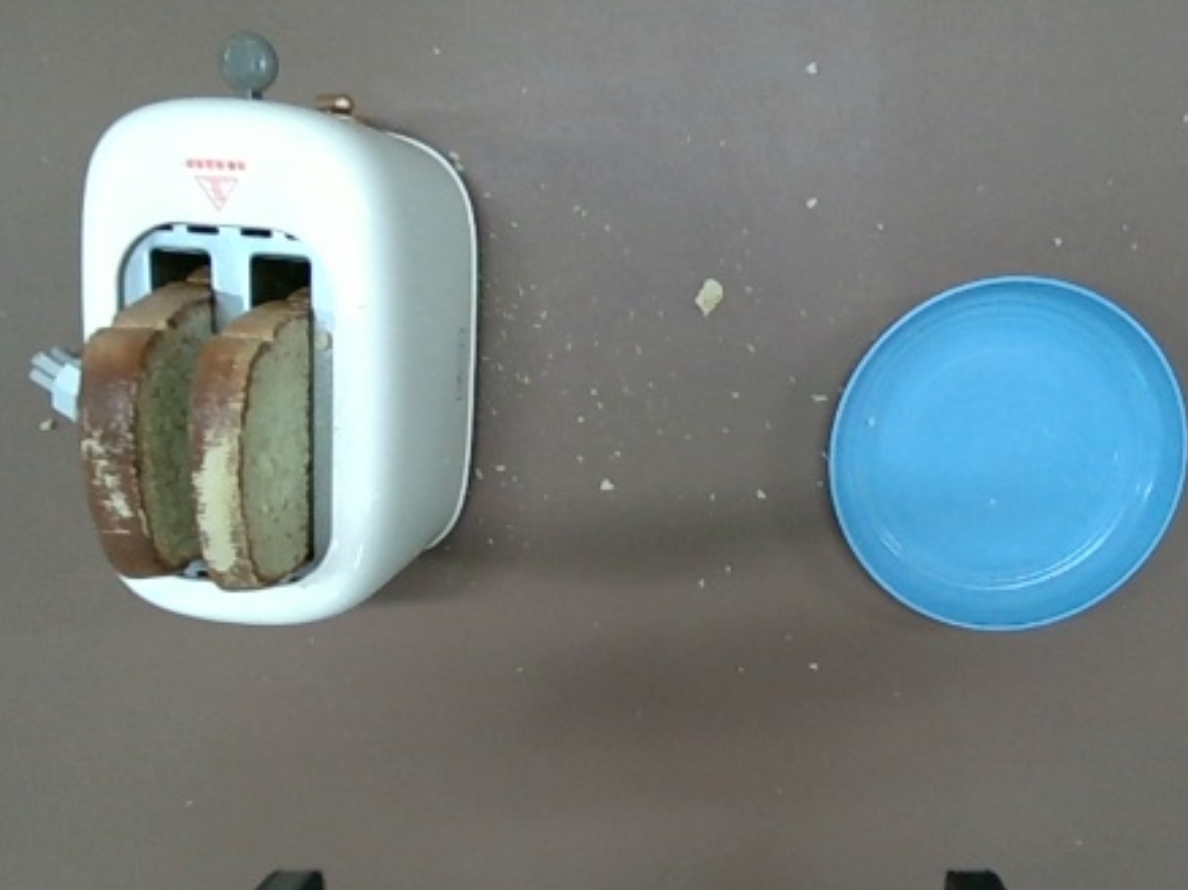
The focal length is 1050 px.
**Question:** I'd like to know the width of the blue plate seen at x=1010, y=450. Reply in plain English.
**Answer:** I'd say 20.0cm.

**Question:** Please compute the straight-line distance between the blue plate seen at x=1010, y=450 and the white toaster seen at x=385, y=350. Reply in plain English.
**Answer:** Estimated: 34.9cm.

**Question:** The blue plate seen at x=1010, y=450 and the white toaster seen at x=385, y=350: which of them is farther from the lens? Reply in plain English.
**Answer:** The blue plate is the farther one.

